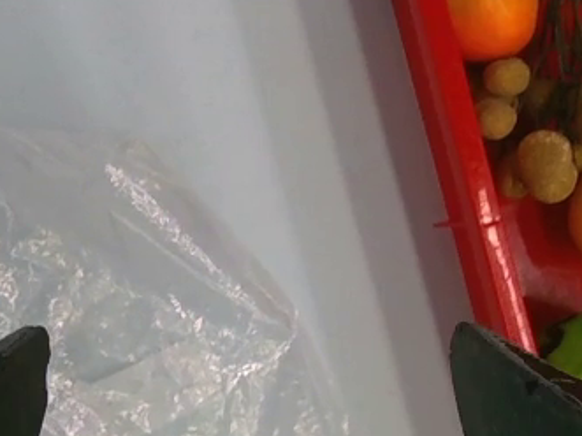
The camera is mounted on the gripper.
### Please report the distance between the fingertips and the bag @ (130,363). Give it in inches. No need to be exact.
9 inches.

